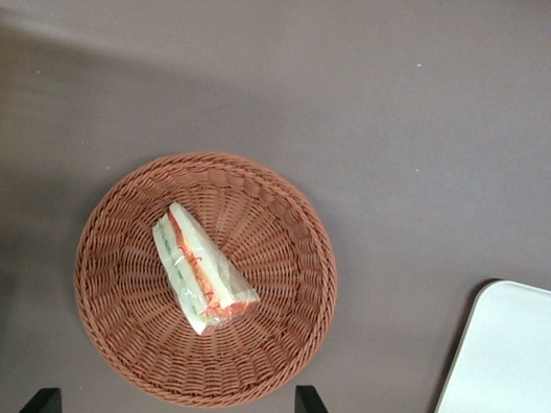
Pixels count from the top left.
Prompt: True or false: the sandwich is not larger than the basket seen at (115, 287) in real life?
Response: true

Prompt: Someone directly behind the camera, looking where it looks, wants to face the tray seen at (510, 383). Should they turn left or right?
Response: right

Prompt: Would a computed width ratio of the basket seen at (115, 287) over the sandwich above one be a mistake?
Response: no

